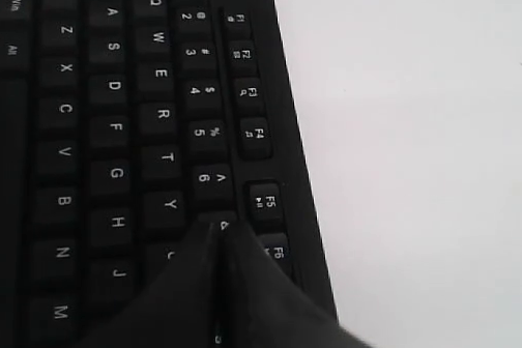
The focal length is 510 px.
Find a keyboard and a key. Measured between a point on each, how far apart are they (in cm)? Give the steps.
Keyboard: pixel (113, 111), depth ~ 20.3 cm
Key: pixel (256, 137), depth ~ 20.0 cm
Gap in the image plane ~ 5.8 cm
Depth gap = 20.3 - 20.0 = 0.3 cm
Distance = sqrt(gap in the image plane**2 + depth gap**2) = sqrt(5.8**2 + 0.3**2) = 5.8 cm
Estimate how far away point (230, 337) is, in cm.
9.1
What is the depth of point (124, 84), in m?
0.206
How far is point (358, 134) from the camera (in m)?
0.234
